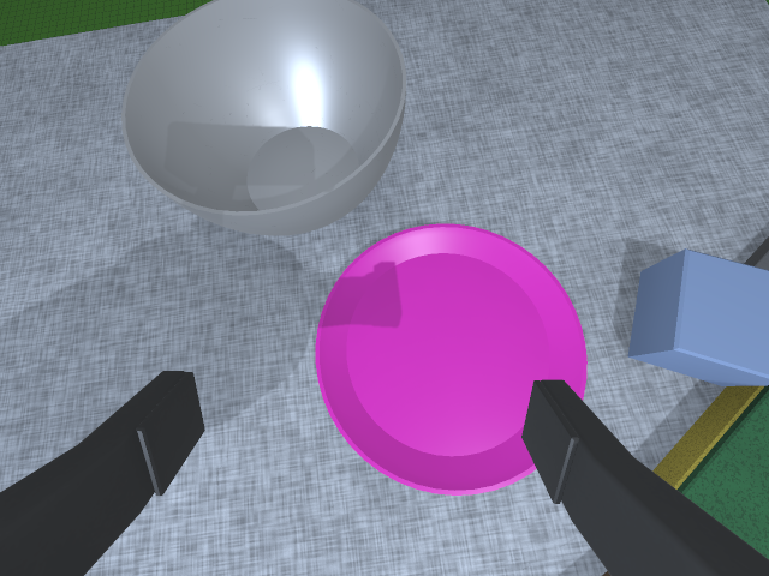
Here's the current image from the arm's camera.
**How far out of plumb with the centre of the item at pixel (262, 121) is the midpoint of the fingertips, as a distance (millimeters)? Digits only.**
184

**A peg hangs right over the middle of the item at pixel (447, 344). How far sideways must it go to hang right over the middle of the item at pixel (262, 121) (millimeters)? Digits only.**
175

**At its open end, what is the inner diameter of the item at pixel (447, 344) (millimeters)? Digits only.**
168

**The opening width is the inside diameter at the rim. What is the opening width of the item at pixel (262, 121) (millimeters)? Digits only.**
160

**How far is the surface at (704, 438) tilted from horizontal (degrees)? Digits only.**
90

